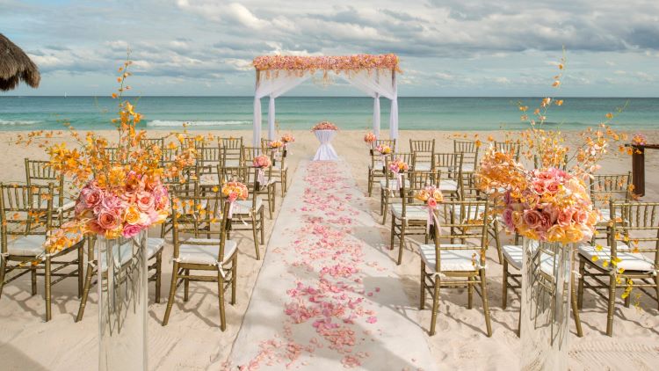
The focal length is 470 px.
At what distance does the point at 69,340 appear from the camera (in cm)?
341

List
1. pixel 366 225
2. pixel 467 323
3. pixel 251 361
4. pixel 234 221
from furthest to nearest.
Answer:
pixel 366 225, pixel 234 221, pixel 467 323, pixel 251 361

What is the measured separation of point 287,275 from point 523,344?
2615 mm

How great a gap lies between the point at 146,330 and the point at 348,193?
20.7 feet

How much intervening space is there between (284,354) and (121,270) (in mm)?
1346

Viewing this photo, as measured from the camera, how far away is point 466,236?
11.7 ft

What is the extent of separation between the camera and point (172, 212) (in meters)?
3.77

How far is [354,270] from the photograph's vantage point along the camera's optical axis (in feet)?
15.7

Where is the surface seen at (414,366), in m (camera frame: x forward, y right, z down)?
(3.09, 0.55, 1.18)

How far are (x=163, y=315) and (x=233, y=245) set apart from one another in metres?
0.78

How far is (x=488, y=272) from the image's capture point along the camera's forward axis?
15.9 feet

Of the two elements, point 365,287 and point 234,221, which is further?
point 234,221

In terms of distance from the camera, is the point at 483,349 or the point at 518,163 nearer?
the point at 518,163

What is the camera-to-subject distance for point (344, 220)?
22.1ft

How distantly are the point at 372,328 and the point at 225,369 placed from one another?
3.75 ft

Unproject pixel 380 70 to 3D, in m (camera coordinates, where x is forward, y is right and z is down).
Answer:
(11.63, 1.24, -2.82)

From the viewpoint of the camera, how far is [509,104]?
184ft

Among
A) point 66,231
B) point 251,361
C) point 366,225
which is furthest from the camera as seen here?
point 366,225

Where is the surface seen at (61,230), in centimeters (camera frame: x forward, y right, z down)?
(202, -114, 19)

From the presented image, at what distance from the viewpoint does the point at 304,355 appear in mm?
3188

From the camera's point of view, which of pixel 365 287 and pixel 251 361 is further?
pixel 365 287

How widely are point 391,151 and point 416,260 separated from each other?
14.0 feet

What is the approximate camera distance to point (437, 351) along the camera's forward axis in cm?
332
